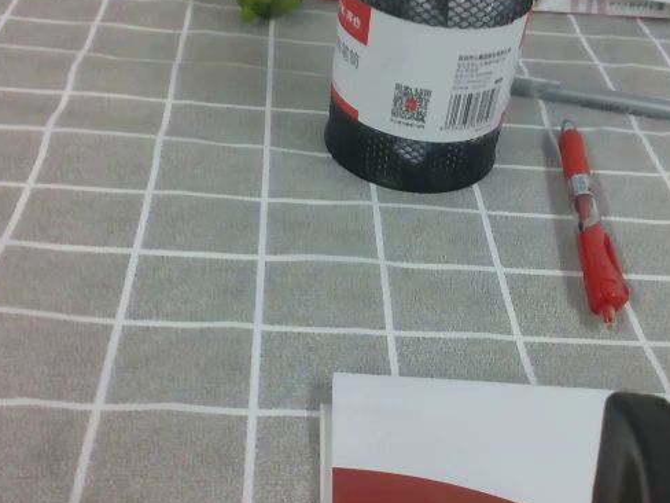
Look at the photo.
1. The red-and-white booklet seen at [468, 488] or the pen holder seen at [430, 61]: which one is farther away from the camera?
The pen holder is the more distant one.
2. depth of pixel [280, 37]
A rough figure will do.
Around 0.48 m.
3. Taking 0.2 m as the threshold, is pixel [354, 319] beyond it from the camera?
yes
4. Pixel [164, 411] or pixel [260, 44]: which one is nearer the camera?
I'd say pixel [164, 411].
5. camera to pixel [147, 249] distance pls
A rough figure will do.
That's 0.33 m.
